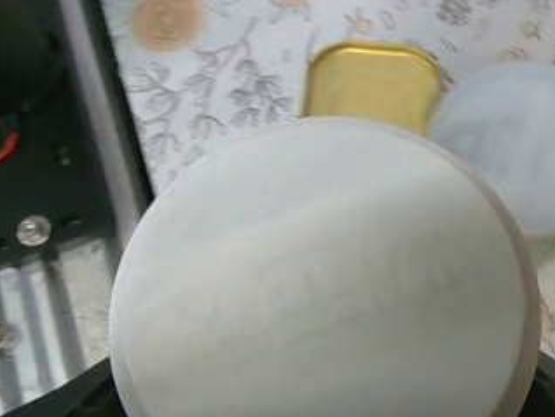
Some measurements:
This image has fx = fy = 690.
Find the distance between the spot at pixel (447,166) and the spot at pixel (313,278). Use centimeters. -> 2.8
Is the spot at pixel (344,6) nearer than 18 cm to the camera or not? Return a boolean. -> False
Looking at this photo, is the spot at pixel (222,344) or the spot at pixel (545,281) farther from where the picture was taken? -> spot at pixel (545,281)
Estimate the distance that separates the spot at pixel (49,150) and the spot at pixel (222,344). Use centimeters. -> 26.2
Does the spot at pixel (447,166) fall at a range of less than 9 cm from the camera? Return a boolean. -> False
